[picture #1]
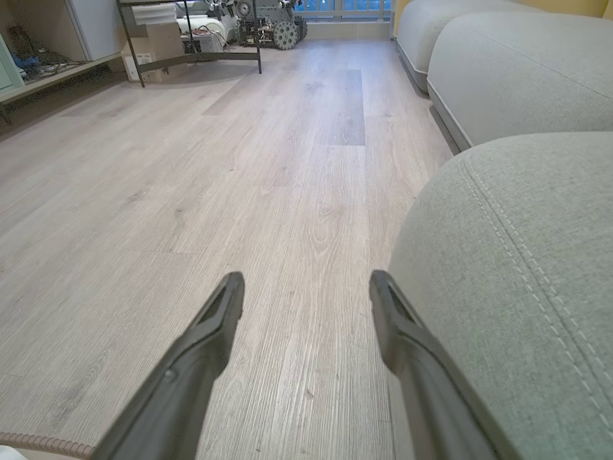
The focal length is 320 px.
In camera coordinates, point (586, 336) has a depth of 0.14m.
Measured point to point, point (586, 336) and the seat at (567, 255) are 0.05m apart.
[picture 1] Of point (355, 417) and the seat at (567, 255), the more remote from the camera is point (355, 417).
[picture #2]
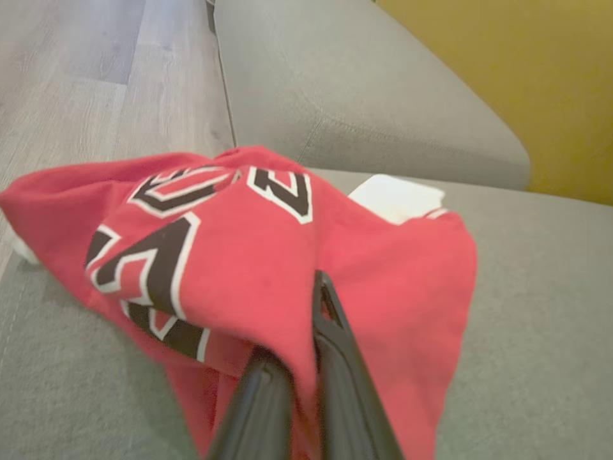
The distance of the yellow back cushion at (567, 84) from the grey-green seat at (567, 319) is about 0.60m.
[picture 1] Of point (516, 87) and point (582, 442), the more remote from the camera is point (516, 87).
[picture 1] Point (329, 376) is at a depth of 0.48m.
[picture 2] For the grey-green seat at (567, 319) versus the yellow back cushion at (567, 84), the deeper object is the yellow back cushion.
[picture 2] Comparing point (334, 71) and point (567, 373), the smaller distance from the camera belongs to point (567, 373).
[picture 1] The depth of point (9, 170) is 1.10m.
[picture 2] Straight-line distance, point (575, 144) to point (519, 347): 0.60m.
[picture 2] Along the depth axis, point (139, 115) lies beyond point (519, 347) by 0.62m.
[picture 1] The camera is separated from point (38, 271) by 0.68m.
